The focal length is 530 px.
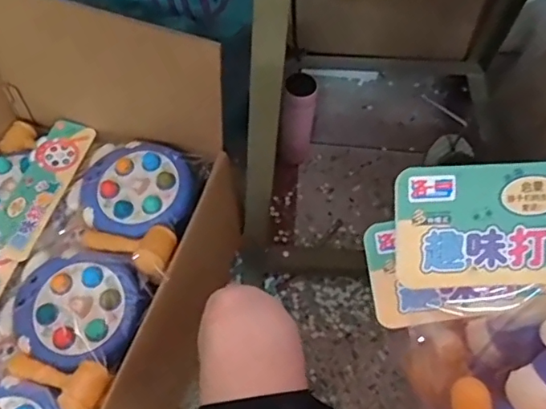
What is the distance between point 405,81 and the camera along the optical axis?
4.188 ft

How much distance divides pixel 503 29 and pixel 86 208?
92.8cm

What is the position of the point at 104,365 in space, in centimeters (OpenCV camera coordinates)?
(-19.3, 18.4, 60.3)

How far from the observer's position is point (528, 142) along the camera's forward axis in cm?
108.1

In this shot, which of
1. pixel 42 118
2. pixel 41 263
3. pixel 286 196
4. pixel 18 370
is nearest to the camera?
pixel 18 370

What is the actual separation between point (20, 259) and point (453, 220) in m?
0.59

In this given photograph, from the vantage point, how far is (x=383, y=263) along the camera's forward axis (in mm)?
321

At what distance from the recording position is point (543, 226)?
0.989 feet

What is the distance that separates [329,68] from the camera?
50.60 inches

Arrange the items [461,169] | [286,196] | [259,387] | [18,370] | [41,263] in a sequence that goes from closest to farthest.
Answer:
[461,169], [259,387], [18,370], [41,263], [286,196]

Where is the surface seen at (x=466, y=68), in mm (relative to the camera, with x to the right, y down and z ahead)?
(430, -304, 1211)

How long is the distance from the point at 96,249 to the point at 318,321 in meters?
0.46

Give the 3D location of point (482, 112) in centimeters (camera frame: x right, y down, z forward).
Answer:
(46.2, -20.3, 120.2)

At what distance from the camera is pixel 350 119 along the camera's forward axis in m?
1.24

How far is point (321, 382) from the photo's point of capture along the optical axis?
0.94 metres

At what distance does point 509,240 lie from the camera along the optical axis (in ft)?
0.99

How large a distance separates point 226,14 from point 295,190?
15.62 inches

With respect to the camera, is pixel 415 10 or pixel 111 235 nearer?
pixel 111 235

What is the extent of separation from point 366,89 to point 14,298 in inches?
35.69

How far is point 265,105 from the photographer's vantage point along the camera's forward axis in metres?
0.66

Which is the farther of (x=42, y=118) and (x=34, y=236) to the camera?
(x=42, y=118)

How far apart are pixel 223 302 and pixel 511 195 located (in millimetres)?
281

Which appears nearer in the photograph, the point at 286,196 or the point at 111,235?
the point at 111,235
